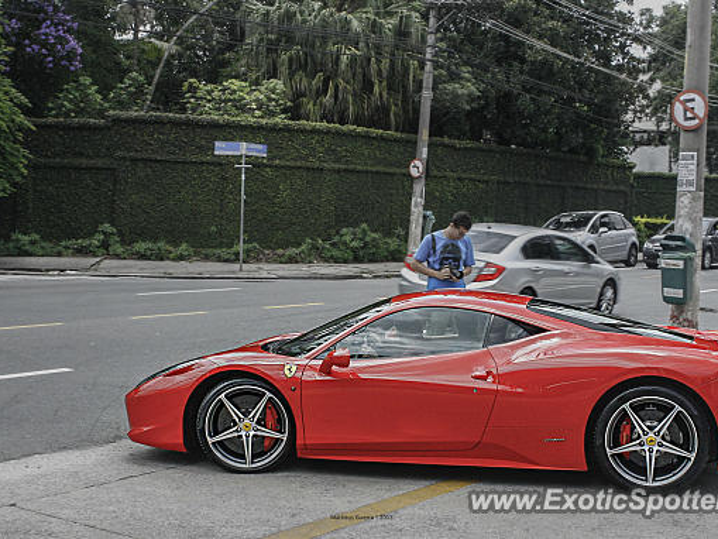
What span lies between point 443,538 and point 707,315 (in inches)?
514

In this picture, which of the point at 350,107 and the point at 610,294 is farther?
the point at 350,107

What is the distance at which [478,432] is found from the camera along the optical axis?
5.68 metres

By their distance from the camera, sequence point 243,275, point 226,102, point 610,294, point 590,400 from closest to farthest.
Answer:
point 590,400 → point 610,294 → point 243,275 → point 226,102

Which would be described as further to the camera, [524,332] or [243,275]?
[243,275]

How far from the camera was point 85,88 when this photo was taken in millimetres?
30165

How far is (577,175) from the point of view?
40007 mm

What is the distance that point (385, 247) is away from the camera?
98.0ft

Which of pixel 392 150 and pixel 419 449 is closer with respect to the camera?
pixel 419 449

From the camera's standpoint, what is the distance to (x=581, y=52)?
3501 centimetres

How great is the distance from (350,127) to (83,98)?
8.50 meters

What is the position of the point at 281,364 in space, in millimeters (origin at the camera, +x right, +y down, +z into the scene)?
(-491, 602, 6015)

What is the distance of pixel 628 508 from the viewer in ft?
17.2

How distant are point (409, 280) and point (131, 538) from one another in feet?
29.3

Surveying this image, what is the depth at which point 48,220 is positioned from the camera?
27.6 meters

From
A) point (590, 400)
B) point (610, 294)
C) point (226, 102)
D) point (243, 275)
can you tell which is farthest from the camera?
point (226, 102)

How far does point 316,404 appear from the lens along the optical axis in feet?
19.3

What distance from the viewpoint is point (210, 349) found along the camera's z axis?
11272 millimetres

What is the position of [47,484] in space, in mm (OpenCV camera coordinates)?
(-1901, 1312, 5799)

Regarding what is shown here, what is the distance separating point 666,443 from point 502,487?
981 mm

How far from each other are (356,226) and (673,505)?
82.3 feet

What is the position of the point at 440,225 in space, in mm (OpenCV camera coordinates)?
(2838, -1541, 33002)

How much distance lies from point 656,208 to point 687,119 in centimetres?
3929
